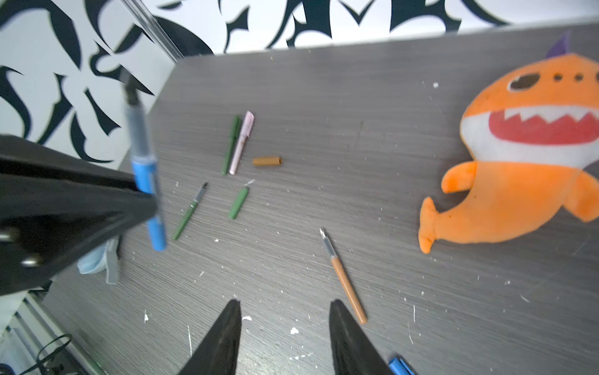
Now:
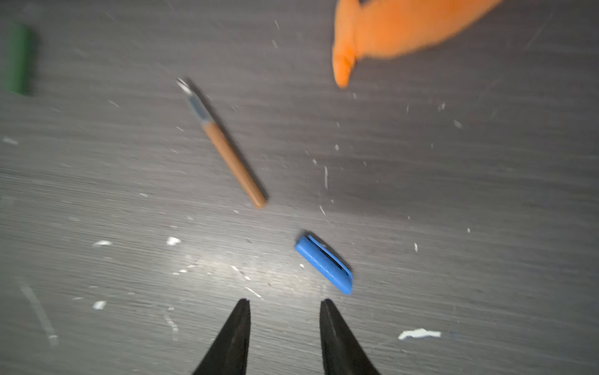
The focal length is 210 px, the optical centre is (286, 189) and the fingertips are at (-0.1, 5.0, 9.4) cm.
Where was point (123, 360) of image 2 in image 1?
out of view
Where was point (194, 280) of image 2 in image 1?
[303, 369]
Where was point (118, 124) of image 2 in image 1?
[277, 245]
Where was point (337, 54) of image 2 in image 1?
[422, 234]
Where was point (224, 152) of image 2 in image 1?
[341, 277]
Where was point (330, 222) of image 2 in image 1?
[417, 352]
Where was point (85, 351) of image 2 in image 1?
out of view
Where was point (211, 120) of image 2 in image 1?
[335, 255]
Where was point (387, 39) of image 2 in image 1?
[457, 234]
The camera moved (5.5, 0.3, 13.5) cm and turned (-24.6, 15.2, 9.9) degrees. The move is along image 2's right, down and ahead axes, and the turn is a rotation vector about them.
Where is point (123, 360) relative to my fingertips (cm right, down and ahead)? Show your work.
Match in image 1: out of view, so can't triangulate
Depth by eye ≈ 21.6 cm
Right of the camera ≈ -16.7 cm
Down from the camera ≈ 16.5 cm
From the fingertips = (right, down, depth) - fingertips = (-16.7, 16.5, 21.6) - (-0.1, 5.0, 9.4) = (-16.6, 11.5, 12.2) cm
Would the fingertips close on that exact spot? no
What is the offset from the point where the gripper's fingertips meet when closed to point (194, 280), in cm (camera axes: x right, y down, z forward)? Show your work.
Match in image 1: (303, 369)
Lens distortion: small
With the camera's turn undone = (303, 369) rotated by (24.6, -15.2, -9.9) degrees = (266, 249)
Shift in x = 266 - 194 = 72 px
Pixels from centre = 266 - 286 = -20 px
Depth = (focal length · move right - pixels from centre · move ahead) / shift = (210 · 5.5 - (-20) · 13.5) / 72 = (1155 - (-270)) / 72 = 1425 / 72 = 19.8 cm
Right of the camera ≈ -8.6 cm
Down from the camera ≈ 8.1 cm
From the fingertips = (right, down, depth) - fingertips = (-8.6, 8.1, 19.8) - (-0.1, 5.0, 9.4) = (-8.5, 3.1, 10.4) cm
Would the fingertips close on that exact spot? no
